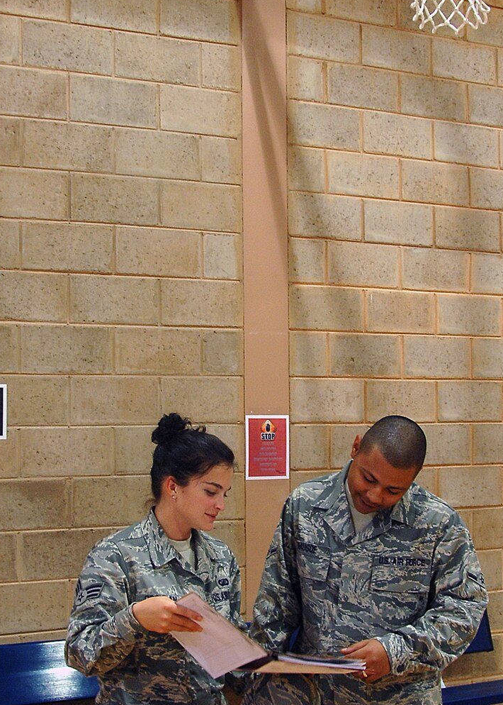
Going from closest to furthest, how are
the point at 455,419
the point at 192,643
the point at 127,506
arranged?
the point at 192,643, the point at 127,506, the point at 455,419

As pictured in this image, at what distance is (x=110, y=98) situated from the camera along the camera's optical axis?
470 cm

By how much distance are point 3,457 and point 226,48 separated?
2008 mm

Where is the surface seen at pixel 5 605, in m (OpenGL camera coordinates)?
(-0.95, -0.98, -4.29)

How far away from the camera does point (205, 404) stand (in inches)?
188

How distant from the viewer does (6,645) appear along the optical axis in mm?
4248

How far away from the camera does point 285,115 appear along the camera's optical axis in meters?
5.12

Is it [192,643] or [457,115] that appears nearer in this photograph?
[192,643]

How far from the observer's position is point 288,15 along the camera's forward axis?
520 centimetres

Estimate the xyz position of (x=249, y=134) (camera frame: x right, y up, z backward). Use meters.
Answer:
(-0.01, 0.93, -4.99)

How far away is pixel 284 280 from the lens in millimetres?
5009

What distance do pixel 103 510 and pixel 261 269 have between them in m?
1.26

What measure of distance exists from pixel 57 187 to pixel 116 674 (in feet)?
8.43

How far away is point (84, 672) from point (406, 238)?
11.4 ft

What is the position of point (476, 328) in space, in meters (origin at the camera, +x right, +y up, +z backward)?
(1.09, 0.11, -5.57)

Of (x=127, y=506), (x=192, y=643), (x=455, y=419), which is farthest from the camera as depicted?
(x=455, y=419)

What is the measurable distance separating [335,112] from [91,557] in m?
3.30

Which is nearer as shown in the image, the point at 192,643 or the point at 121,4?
the point at 192,643

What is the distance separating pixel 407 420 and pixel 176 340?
7.27 feet

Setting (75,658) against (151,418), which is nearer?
(75,658)

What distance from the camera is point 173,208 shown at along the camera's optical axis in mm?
4792

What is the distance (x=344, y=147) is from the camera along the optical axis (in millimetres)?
5286

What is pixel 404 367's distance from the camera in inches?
210
